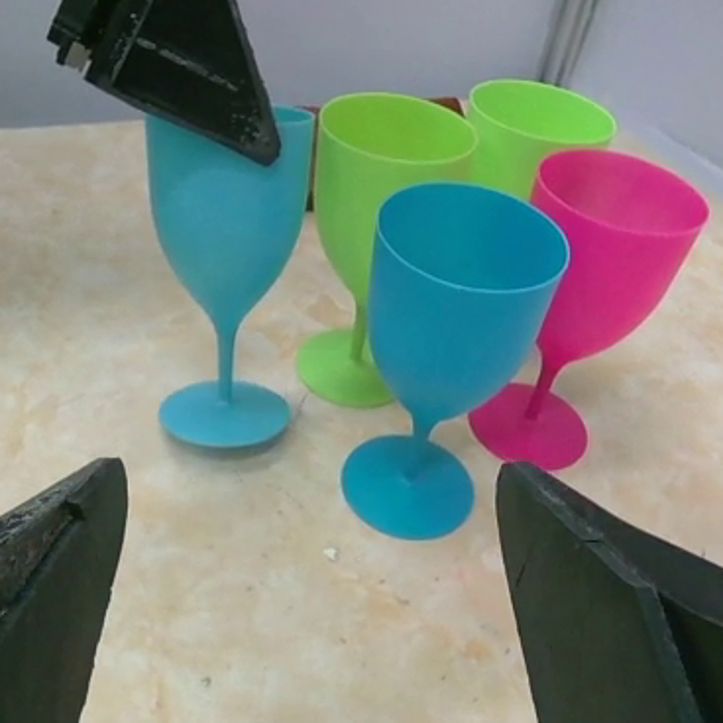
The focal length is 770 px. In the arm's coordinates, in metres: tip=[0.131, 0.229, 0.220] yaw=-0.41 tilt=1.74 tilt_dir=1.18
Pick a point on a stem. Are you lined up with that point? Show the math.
Stem: pixel (224, 334)
Spot straight below the gripper: below the image
Offset right in the image ≈ -0.033 m
Offset up in the image ≈ 0.231 m
Image right, in the arm's axes = (cos(yaw), sin(yaw)) = (cos(-0.41), sin(-0.41)) = (0.917, -0.399)
Image up, in the arm's axes = (-sin(yaw), cos(yaw)) = (0.399, 0.917)
Move = offset right × image right + offset up × image up = -0.033 × (0.917, -0.399) + 0.231 × (0.399, 0.917) = (0.062, 0.225) m
New position = tip + move = (0.131, 0.229) + (0.062, 0.225) = (0.193, 0.454) m
Distance to move = √(0.062² + 0.225²) = 0.233 m
Lined up (within 0.02 m)? 0.233 ≥ 0.02, so no
